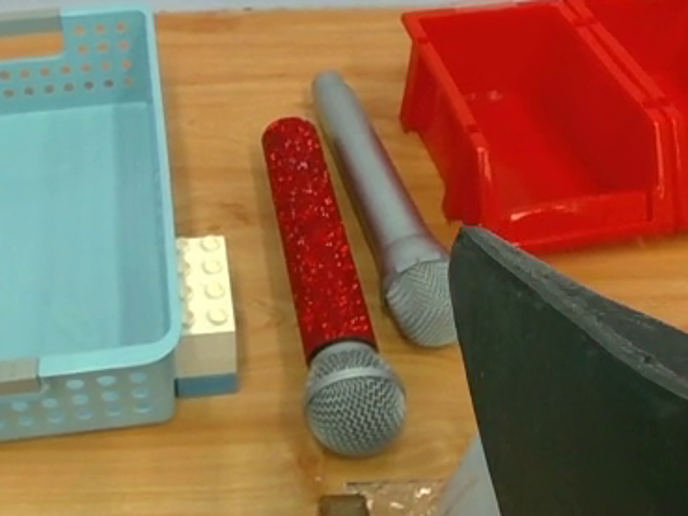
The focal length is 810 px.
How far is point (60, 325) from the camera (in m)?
0.470
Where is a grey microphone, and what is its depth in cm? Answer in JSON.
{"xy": [412, 258], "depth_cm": 44.6}
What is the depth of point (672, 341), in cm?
9.3
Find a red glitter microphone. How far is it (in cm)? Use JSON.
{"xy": [353, 382], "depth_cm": 38.5}
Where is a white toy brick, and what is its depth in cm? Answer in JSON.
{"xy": [209, 351], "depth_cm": 40.8}
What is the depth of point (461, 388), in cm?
43.6
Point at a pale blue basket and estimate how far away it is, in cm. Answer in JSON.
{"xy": [17, 146], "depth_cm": 58.5}
